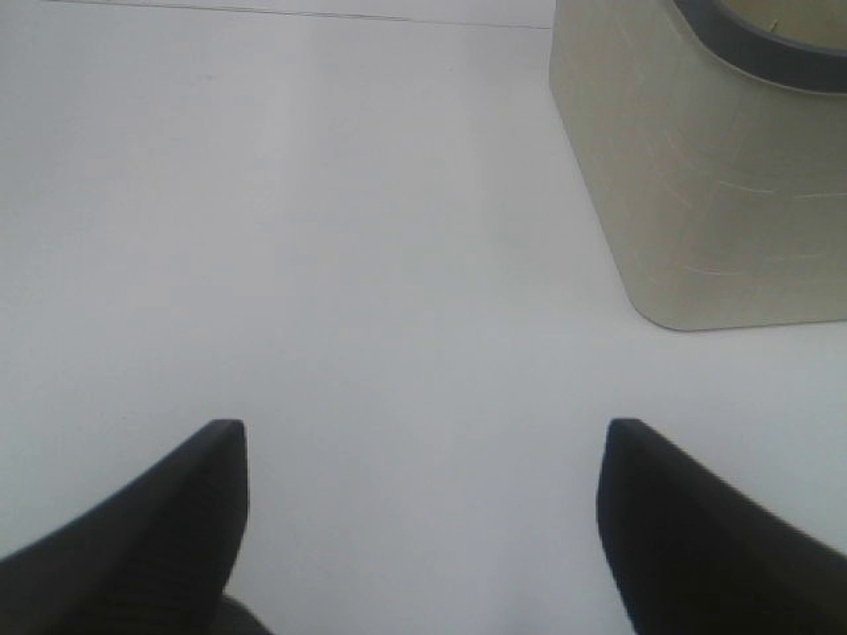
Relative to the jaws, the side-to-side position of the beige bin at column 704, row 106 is 134 mm to the right.
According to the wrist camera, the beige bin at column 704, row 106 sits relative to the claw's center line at 43 mm up.
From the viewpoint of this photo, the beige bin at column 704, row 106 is 309 mm away.
